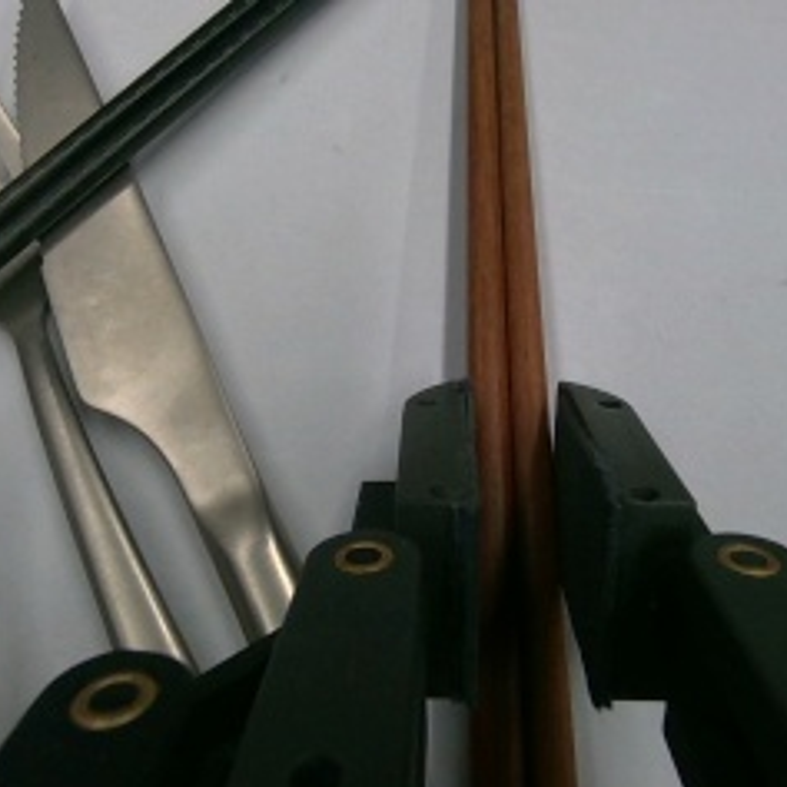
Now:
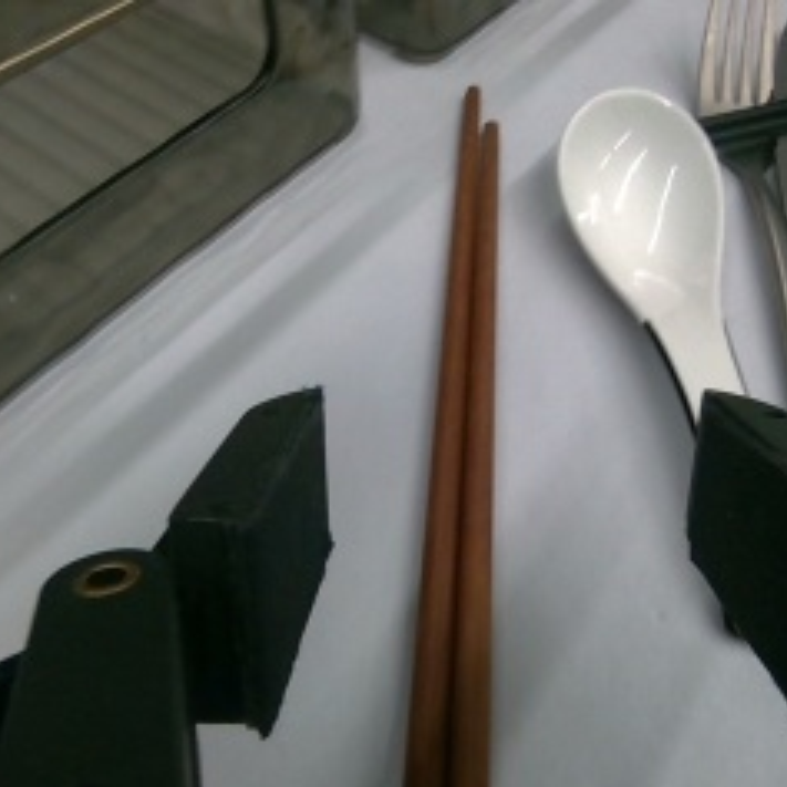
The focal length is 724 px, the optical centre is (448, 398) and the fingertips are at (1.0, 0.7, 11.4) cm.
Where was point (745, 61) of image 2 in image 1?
out of view
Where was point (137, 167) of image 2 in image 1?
out of view
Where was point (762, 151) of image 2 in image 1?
[28, 279]
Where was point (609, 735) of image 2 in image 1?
out of view
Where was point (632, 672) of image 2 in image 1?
out of view
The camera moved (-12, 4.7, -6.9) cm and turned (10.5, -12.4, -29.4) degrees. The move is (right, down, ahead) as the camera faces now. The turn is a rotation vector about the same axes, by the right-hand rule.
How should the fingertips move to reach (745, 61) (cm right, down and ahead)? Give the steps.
In image 1: out of view, so can't triangulate
Estimated depth ≈ 22.3 cm
Right of the camera = (x - centre x) × depth / focal length = (745 - 448) × 22.3 / 724 = 9.1 cm
Down from the camera = (y - centre y) × depth / focal length = (61 - 398) × 22.3 / 724 = -10.4 cm
From the fingertips = (right, down, depth) - fingertips = (9.1, -10.4, 22.3) - (1.0, 0.7, 11.4) = (8.1, -11.1, 10.9) cm
Between the fingers? no
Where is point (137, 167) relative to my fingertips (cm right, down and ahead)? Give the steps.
In image 1: out of view, so can't triangulate
Estimated depth ≈ 14.7 cm
Right of the camera = (x - centre x) × depth / focal length = (137 - 448) × 14.7 / 724 = -6.3 cm
Down from the camera = (y - centre y) × depth / focal length = (167 - 398) × 14.7 / 724 = -4.7 cm
From the fingertips = (right, down, depth) - fingertips = (-6.3, -4.7, 14.7) - (1.0, 0.7, 11.4) = (-7.3, -5.4, 3.3) cm
Between the fingers? no
